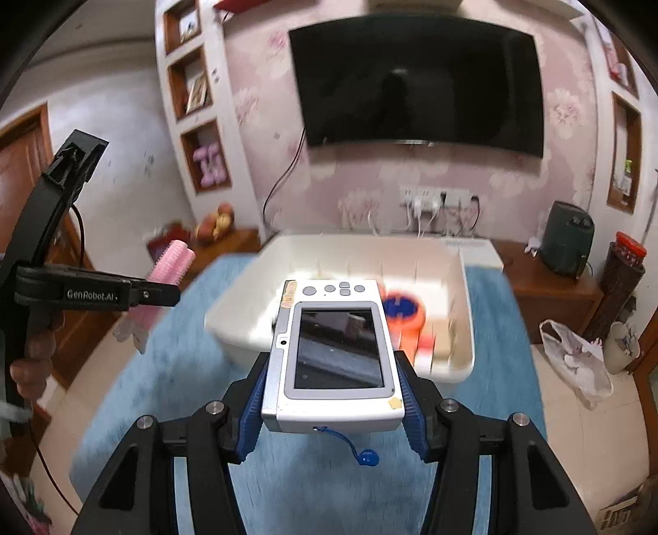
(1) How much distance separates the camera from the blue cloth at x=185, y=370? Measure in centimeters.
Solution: 33.3cm
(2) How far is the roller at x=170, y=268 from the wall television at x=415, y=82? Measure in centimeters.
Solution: 104.9cm
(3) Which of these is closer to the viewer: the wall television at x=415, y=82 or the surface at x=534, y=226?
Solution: the wall television at x=415, y=82
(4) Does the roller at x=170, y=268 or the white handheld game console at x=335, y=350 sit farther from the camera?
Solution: the roller
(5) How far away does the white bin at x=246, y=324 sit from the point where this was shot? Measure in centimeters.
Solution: 37.2cm
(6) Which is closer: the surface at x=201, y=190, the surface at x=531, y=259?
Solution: the surface at x=531, y=259
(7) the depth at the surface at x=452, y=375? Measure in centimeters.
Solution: 19.2cm
